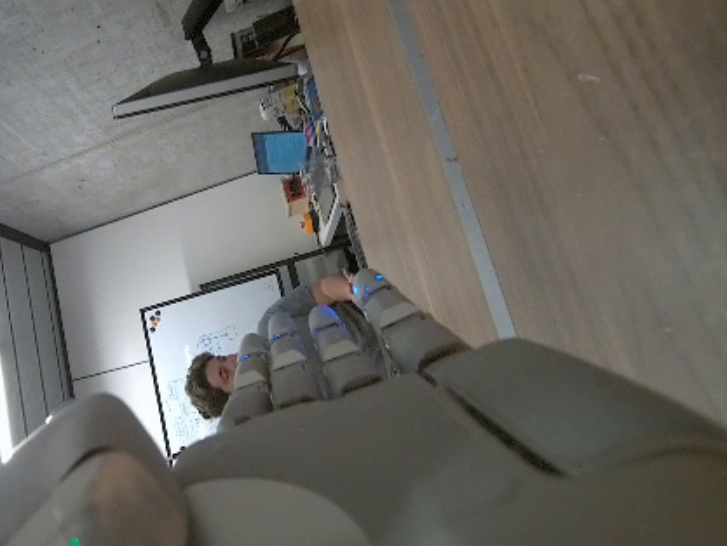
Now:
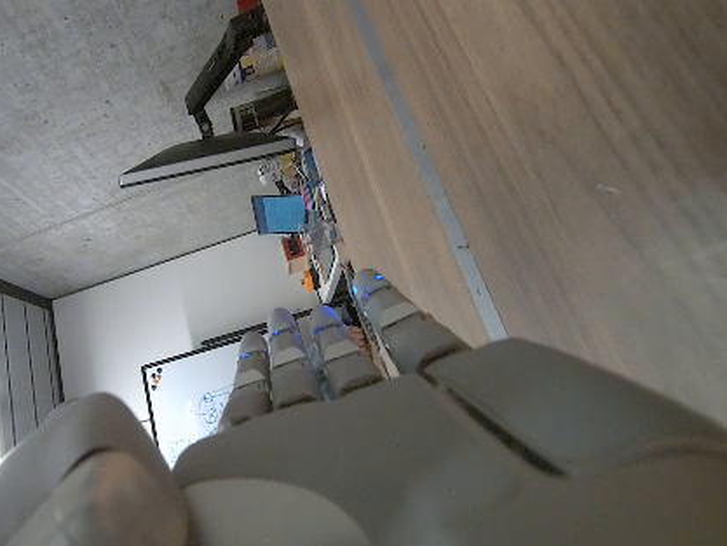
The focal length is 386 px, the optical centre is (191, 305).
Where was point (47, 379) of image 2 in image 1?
[48, 321]
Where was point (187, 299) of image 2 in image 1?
[186, 242]
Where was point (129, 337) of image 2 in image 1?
[128, 281]
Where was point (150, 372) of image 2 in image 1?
[149, 315]
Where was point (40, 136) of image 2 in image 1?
[30, 66]
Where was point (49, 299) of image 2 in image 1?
[46, 242]
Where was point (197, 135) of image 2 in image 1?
[195, 63]
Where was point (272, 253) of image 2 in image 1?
[272, 195]
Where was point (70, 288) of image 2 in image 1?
[67, 231]
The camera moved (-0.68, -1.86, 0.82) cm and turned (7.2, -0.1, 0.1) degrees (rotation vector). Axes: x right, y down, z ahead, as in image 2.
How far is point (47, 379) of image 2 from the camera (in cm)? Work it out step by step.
Match in image 1: (48, 321)
Lens distortion: small
Without the rotation = (48, 321) rotated by (-7.2, 0.1, -0.1) degrees = (47, 370)
Disparity in y = 370 - 379 = -9 px, too small to triangulate
Depth by eye ≈ 255.4 cm
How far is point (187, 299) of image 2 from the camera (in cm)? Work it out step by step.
Match in image 1: (186, 242)
Lens distortion: small
Without the rotation = (186, 242) rotated by (-7.2, 0.1, -0.1) degrees = (187, 291)
Disparity in y = 291 - 299 = -8 px, too small to triangulate
Depth by eye ≈ 261.0 cm
